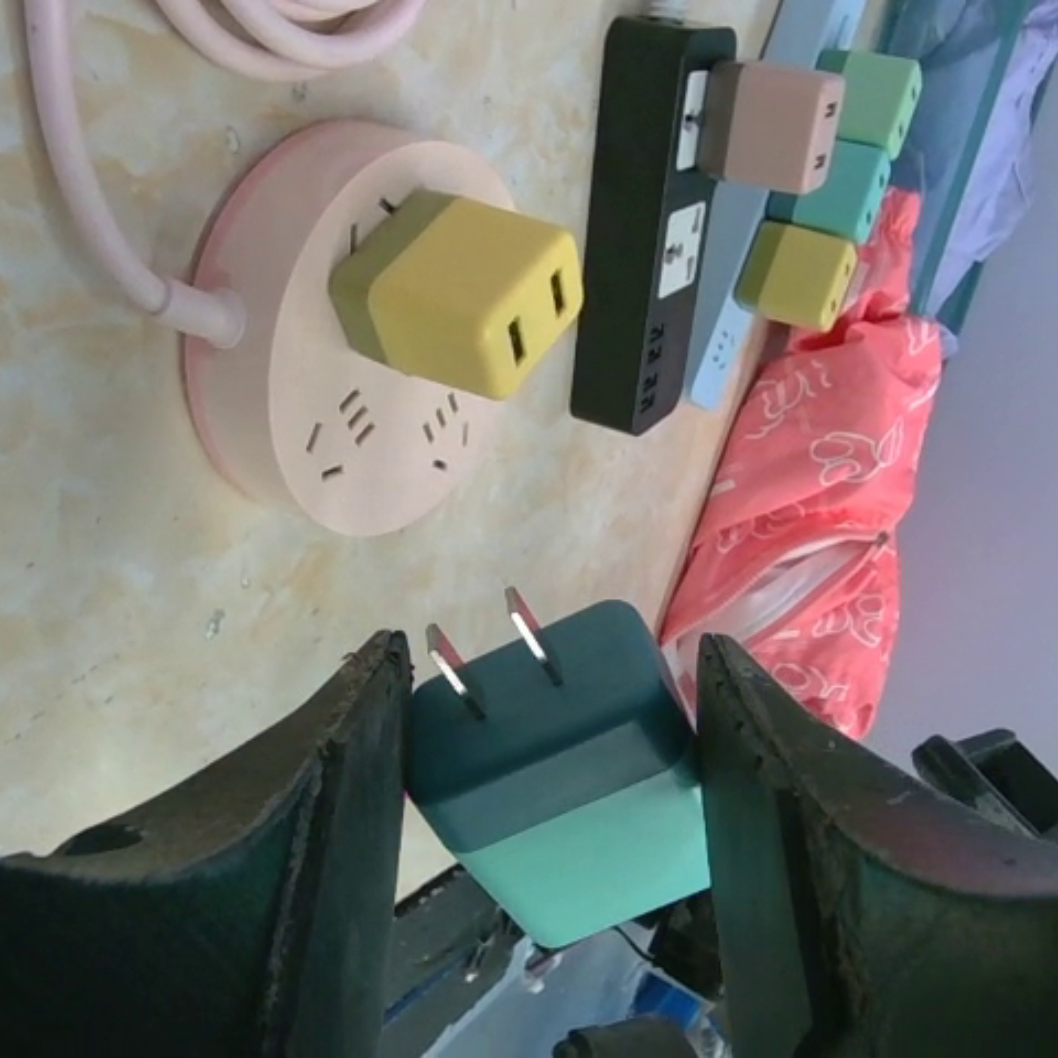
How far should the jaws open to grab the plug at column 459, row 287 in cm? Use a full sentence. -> Width-wise, the plug at column 459, row 287 comes in at 5.3 cm.
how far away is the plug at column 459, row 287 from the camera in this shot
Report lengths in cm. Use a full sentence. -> From the lens, the plug at column 459, row 287 is about 20.8 cm away.
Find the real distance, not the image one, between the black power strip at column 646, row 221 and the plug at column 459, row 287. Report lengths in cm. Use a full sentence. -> The distance separating the black power strip at column 646, row 221 and the plug at column 459, row 287 is roughly 17.2 cm.
